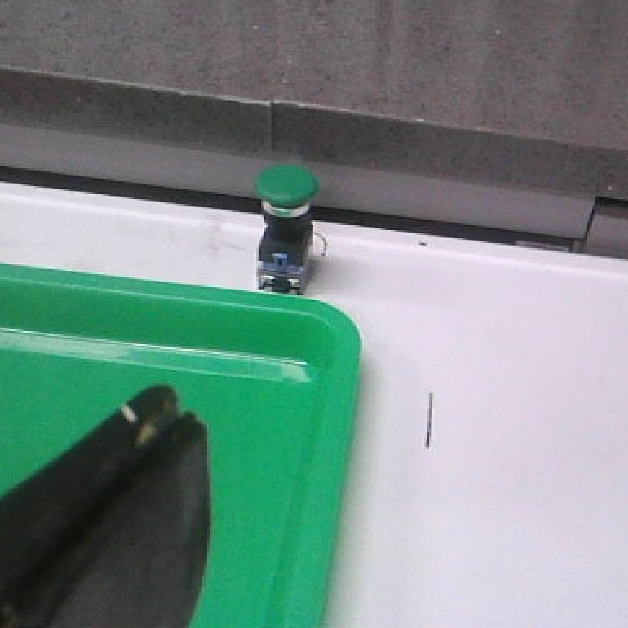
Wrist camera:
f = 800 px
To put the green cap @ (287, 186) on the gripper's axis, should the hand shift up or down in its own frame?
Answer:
down
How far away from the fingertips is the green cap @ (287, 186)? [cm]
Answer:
37.7 cm
